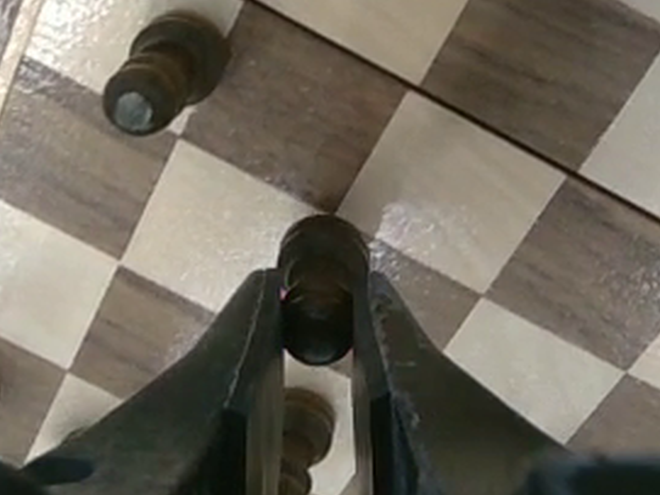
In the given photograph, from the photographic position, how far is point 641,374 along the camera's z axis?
178 mm

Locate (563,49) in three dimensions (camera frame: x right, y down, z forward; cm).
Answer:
(3.7, -3.2, 15.1)

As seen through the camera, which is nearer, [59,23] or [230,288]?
[59,23]

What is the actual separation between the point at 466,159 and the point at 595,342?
0.04m

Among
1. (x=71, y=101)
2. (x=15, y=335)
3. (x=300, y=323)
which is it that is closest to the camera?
(x=300, y=323)

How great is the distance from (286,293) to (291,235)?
2.0cm

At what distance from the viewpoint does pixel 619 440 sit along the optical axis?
18.5 cm

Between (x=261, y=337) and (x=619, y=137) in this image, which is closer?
(x=261, y=337)

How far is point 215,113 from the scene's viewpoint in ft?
0.54

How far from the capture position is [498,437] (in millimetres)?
84

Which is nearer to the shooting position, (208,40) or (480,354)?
(208,40)

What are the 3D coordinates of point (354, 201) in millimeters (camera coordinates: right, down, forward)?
(4, -8, 169)

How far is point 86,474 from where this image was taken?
0.07 meters

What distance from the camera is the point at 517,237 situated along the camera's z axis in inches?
6.60

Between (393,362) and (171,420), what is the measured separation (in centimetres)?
2.7

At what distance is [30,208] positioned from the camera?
0.18 metres

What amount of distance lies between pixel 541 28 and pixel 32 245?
10.2 cm

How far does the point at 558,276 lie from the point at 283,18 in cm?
6.6

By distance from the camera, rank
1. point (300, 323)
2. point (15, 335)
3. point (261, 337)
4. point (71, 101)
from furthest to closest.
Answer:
point (15, 335)
point (71, 101)
point (300, 323)
point (261, 337)

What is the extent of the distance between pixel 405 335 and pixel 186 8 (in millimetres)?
73

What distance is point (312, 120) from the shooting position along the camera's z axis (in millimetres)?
162

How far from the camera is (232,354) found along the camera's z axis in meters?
0.11

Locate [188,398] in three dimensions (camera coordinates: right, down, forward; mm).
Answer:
(-14, 15, 95)
